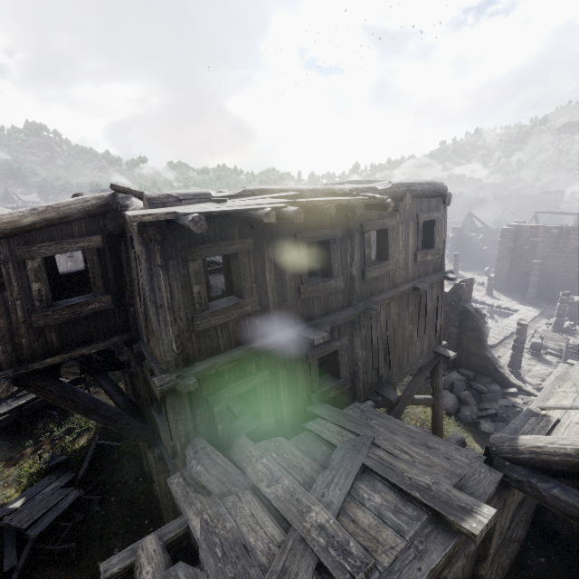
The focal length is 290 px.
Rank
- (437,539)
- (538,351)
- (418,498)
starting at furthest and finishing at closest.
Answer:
(538,351) > (418,498) > (437,539)

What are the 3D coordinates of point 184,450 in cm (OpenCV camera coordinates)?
(-191, 292, 524)

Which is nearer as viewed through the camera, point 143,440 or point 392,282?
point 143,440

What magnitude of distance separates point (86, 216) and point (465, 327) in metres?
16.9

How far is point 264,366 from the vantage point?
6.09 metres

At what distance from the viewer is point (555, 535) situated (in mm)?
8422

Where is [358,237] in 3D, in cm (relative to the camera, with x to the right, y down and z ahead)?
(173, -130, 725)

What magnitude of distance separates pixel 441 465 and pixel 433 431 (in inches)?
343

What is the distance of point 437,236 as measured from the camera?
9.28m

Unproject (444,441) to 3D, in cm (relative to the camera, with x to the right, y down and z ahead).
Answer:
(267, 262, 497)

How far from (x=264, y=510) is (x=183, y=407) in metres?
2.08

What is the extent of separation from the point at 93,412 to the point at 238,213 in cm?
545

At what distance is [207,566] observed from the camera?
3428mm

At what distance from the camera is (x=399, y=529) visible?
11.7ft

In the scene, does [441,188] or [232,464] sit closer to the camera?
[232,464]

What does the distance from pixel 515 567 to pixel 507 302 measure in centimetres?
2423

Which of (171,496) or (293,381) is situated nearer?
(293,381)

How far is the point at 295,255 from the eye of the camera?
6188mm

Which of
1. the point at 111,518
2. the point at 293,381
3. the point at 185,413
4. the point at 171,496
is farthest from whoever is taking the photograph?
the point at 111,518

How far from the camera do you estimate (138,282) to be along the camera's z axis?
541cm

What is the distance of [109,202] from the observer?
19.2 ft

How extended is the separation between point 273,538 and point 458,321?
590 inches

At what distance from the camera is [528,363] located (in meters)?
17.8
